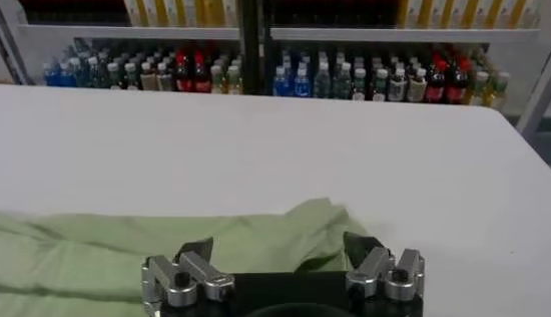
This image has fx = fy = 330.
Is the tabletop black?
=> No, it's white.
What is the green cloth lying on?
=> The white table.
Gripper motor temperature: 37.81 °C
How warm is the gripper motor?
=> The gripper motor is at 37.81 °C.
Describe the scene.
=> A black and silver gripper is over a white table with a rumpled light green cloth on it. Behind the table are shelves holding rows of bottles with liquids in several colours.
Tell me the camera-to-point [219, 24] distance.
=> 1229 millimetres.
